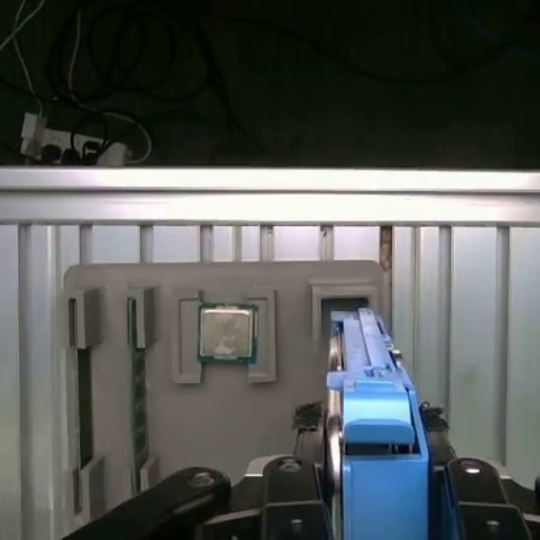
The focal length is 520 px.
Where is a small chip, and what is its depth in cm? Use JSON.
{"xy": [226, 324], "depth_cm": 32.1}
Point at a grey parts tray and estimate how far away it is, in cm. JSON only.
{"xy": [195, 357], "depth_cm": 32.4}
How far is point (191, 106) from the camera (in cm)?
114.4
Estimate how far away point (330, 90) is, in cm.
115.1
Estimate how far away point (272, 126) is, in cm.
114.8
